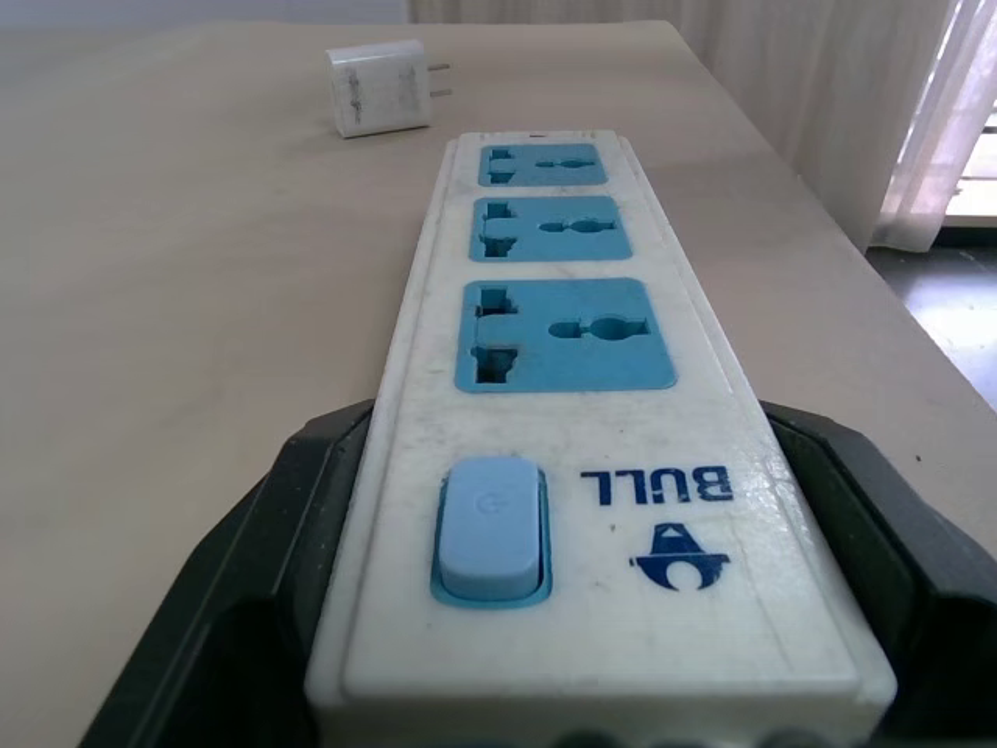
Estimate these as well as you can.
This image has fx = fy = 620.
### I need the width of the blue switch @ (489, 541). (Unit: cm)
1.2

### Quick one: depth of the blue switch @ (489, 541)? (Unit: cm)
6.6

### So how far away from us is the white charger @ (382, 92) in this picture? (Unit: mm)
273

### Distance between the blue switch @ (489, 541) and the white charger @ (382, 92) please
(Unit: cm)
25.8

